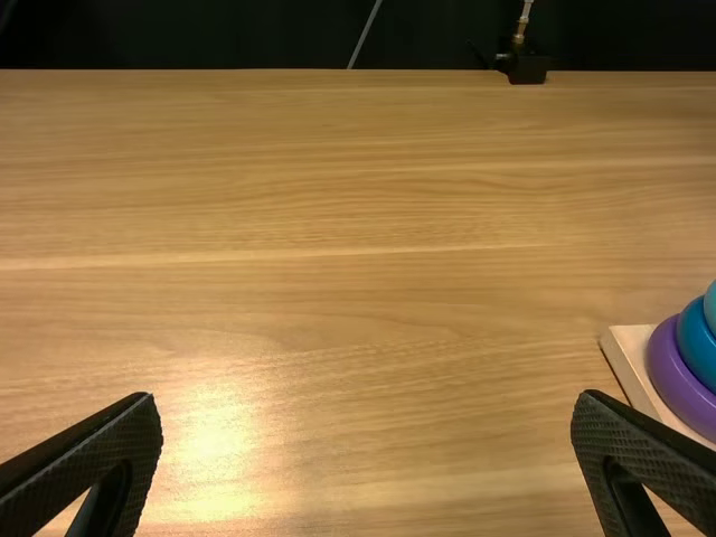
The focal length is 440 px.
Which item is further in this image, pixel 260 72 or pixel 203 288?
pixel 260 72

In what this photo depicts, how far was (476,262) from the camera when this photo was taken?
31.0cm

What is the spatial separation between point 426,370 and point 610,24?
591mm

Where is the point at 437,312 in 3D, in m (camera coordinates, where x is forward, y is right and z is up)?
(0.275, 0.048, -0.029)

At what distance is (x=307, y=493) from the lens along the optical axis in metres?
0.195

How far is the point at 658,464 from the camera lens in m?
0.061

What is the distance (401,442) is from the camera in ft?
0.701

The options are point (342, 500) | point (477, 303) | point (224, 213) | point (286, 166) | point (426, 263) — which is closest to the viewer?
point (342, 500)

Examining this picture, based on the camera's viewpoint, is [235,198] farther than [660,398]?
Yes

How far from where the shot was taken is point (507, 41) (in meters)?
0.570

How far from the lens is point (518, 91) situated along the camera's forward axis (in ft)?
1.764

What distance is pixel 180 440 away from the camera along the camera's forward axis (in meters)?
0.210

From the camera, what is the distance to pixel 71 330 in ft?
0.833

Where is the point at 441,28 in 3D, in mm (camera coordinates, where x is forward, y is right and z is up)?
(571, 104, 313)

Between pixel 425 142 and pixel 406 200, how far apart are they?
10.2cm

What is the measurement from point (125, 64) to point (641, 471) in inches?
26.20

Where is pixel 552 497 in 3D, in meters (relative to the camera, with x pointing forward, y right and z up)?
(0.197, 0.086, -0.105)

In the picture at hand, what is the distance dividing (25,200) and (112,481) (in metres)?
0.366

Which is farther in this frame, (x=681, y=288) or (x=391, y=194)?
(x=391, y=194)

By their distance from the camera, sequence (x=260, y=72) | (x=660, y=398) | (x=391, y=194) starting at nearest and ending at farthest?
(x=660, y=398) → (x=391, y=194) → (x=260, y=72)

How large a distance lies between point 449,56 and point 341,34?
148mm

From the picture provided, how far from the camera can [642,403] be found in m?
0.220

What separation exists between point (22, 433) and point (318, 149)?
307 mm
